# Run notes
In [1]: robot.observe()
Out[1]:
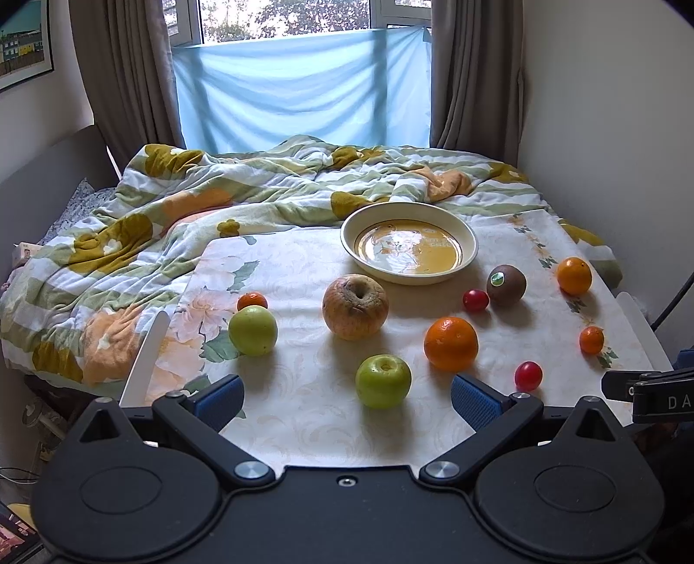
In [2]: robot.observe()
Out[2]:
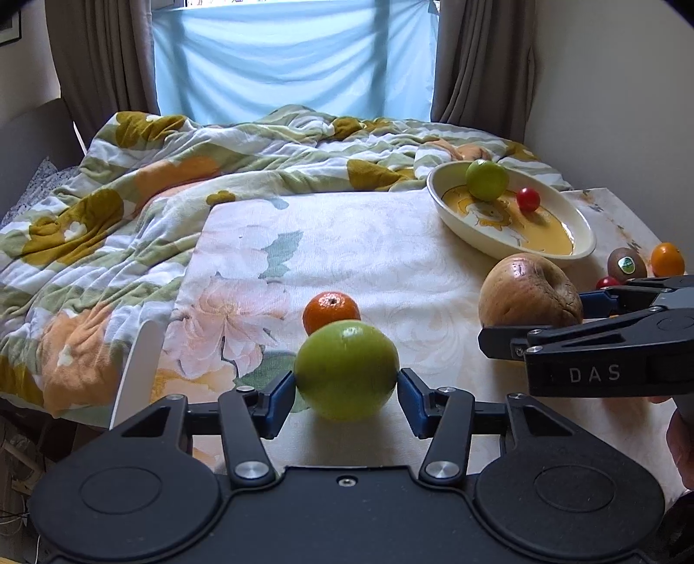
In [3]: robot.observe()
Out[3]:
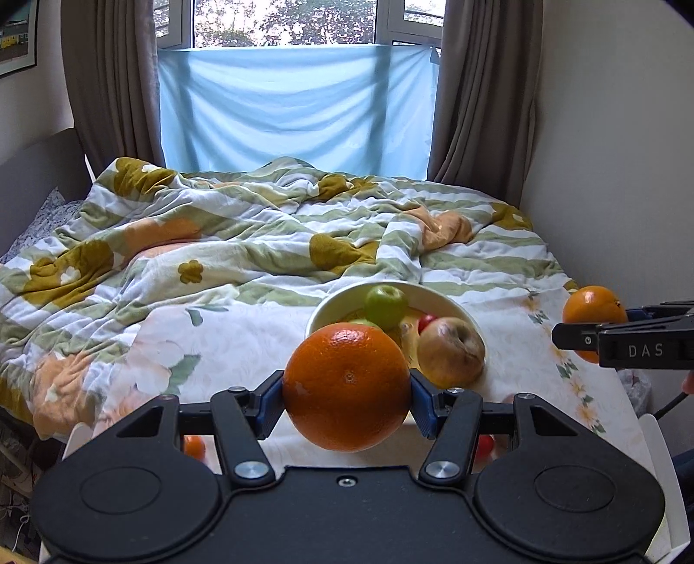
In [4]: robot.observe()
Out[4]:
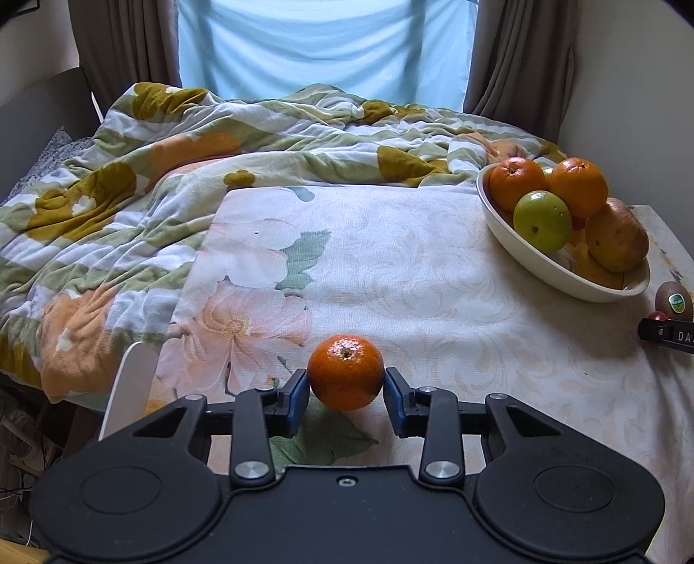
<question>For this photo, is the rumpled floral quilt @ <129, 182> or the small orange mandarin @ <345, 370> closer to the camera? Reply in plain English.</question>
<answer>The small orange mandarin is the nearer one.</answer>
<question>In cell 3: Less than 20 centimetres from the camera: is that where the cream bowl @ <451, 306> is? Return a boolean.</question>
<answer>false</answer>
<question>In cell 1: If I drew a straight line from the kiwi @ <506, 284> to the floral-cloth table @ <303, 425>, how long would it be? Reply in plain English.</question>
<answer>Somewhere around 28.2 centimetres.</answer>
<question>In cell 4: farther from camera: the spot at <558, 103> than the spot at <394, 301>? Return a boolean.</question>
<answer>true</answer>
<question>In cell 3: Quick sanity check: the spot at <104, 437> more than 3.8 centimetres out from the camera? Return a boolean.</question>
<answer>true</answer>
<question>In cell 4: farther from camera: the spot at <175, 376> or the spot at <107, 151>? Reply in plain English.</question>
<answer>The farther one is the spot at <107, 151>.</answer>
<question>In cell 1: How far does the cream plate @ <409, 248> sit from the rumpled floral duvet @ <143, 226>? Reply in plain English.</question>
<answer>Best guess: 85.8 centimetres.</answer>
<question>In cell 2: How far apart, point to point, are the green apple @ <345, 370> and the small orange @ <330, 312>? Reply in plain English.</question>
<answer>It comes to 6.5 centimetres.</answer>
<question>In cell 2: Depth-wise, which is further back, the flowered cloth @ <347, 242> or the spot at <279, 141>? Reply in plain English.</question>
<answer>The spot at <279, 141>, by depth.</answer>
